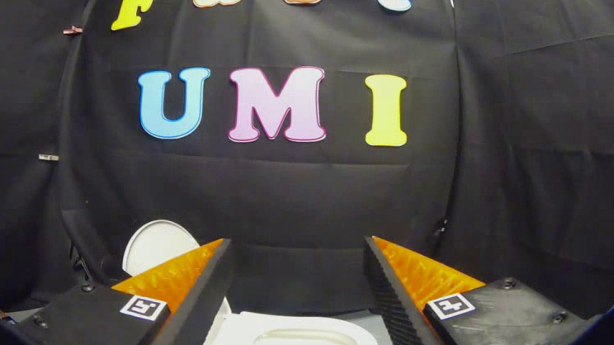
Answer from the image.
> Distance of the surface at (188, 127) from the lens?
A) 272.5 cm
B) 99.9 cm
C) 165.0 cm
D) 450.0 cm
B
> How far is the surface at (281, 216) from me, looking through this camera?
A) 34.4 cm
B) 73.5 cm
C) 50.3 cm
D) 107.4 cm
D
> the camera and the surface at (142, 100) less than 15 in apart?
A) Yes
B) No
B
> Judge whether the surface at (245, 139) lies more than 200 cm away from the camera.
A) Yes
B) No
B
